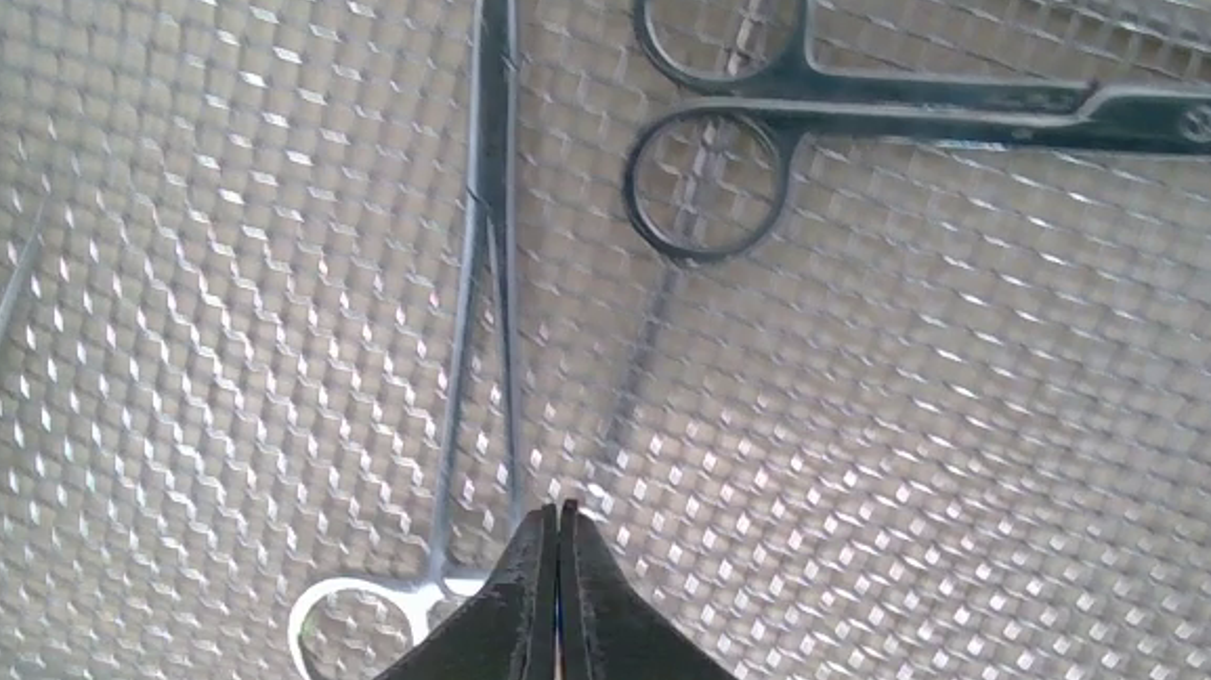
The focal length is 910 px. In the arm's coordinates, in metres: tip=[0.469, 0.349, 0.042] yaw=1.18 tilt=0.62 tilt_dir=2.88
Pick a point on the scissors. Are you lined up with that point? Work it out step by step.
Scissors: pixel (783, 101)
Spot straight below the gripper: (567, 485)
Error right in the image ≈ 0.035 m
Error up in the image ≈ 0.067 m
Image right, in the arm's axes = (cos(yaw), sin(yaw)) = (cos(1.18), sin(1.18)) = (0.381, 0.925)
Image up, in the arm's axes = (-sin(yaw), cos(yaw)) = (-0.925, 0.381)
Move = error right * image right + error up * image up = 0.035 * (0.381, 0.925) + 0.067 * (-0.925, 0.381) = (-0.049, 0.058) m
Target = tip + move = (0.469, 0.349) + (-0.049, 0.058) = (0.420, 0.407) m
Distance to move = sqrt((-0.049)^2 + 0.058^2) = 0.076 m
Lined up (within 0.02 m)? 0.076 >= 0.02, so no
